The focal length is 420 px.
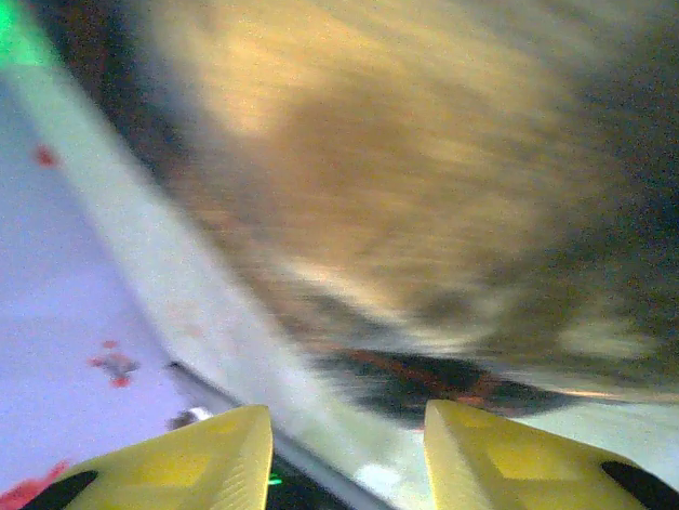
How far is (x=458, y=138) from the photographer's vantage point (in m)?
0.088

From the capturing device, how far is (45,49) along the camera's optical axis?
0.274m

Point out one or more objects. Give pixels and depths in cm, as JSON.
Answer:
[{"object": "shirt", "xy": [423, 181], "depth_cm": 10.0}]

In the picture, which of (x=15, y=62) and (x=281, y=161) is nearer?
(x=281, y=161)

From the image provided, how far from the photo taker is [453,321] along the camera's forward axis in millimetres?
111

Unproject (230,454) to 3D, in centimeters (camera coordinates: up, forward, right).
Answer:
(-3.2, 6.8, -1.8)

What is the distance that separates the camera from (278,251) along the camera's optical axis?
0.172 metres

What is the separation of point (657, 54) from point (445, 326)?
74 mm

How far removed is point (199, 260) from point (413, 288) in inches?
7.17

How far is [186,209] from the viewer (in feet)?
0.750

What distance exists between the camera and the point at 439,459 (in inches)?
3.14

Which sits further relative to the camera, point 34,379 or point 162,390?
point 162,390

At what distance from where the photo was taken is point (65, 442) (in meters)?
0.538

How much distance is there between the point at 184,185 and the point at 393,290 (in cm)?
13.6

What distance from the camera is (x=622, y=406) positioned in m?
0.095

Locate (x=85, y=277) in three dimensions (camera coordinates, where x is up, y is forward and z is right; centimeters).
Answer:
(-2.9, 54.3, -32.9)

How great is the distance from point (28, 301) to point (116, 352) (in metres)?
0.123

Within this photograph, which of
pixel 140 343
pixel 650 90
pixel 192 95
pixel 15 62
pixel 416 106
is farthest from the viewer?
pixel 140 343
